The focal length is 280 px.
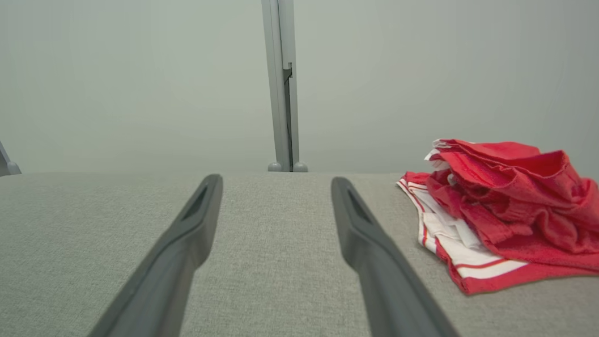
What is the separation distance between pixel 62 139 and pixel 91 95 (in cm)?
22.2

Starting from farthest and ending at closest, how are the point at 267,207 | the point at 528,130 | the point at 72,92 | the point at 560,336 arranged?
the point at 72,92 → the point at 528,130 → the point at 267,207 → the point at 560,336

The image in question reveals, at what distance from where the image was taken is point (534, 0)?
1.771ft

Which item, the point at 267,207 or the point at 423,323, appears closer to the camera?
the point at 423,323

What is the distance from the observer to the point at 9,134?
0.846 metres

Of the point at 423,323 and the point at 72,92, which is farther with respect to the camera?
the point at 72,92

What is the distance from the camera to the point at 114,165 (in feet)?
2.752

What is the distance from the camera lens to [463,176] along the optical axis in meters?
0.273

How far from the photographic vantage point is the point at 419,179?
1.299 ft

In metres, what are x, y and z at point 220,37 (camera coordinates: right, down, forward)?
(-0.185, -0.307, 0.635)

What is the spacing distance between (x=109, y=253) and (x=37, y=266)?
75 millimetres

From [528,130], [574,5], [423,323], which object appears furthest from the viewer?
[528,130]

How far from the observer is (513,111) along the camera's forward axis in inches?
25.12

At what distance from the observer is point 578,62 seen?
1.892ft

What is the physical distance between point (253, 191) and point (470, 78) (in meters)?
0.538

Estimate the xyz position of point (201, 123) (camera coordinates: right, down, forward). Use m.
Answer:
(-0.269, -0.124, 0.742)

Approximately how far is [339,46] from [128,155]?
2.265 feet

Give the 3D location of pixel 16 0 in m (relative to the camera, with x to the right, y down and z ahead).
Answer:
(-0.744, -0.444, 0.641)

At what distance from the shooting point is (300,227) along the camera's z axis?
0.313 m

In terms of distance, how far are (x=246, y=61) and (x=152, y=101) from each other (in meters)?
0.294

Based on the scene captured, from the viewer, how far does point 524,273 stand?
244 mm

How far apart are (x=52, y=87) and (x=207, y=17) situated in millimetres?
541

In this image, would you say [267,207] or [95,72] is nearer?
[267,207]
